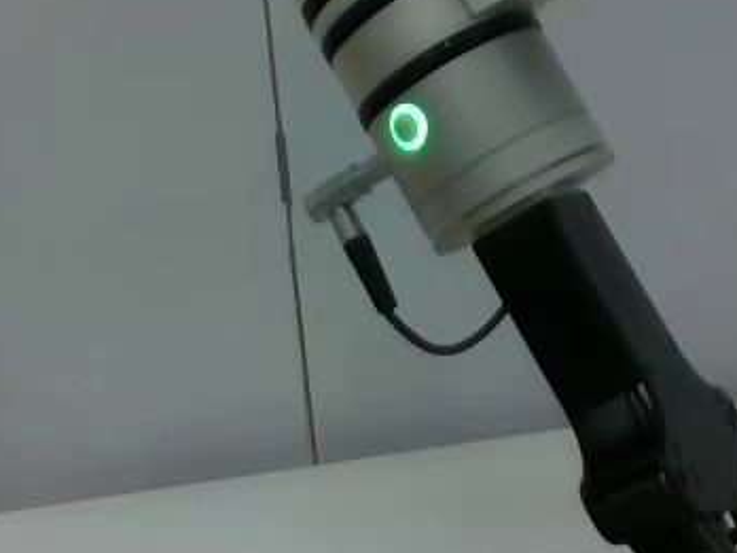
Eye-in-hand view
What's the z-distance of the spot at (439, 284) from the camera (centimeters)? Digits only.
79.7
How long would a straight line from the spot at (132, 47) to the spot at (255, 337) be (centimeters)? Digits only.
19.0
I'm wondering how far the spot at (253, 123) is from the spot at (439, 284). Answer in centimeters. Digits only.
15.4
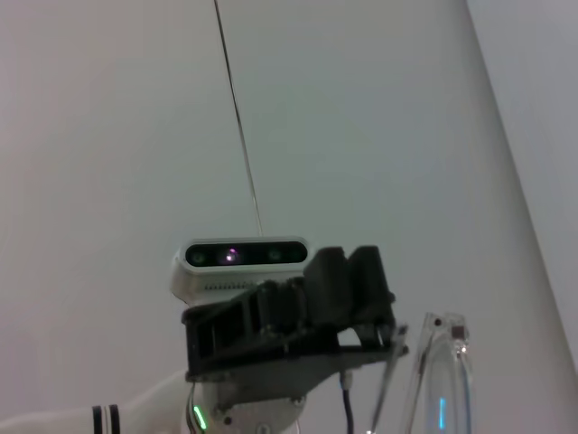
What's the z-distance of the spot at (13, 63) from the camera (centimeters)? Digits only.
72.4
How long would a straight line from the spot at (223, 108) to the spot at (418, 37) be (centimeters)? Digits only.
28.7
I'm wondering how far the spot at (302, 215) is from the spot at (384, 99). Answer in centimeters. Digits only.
19.4
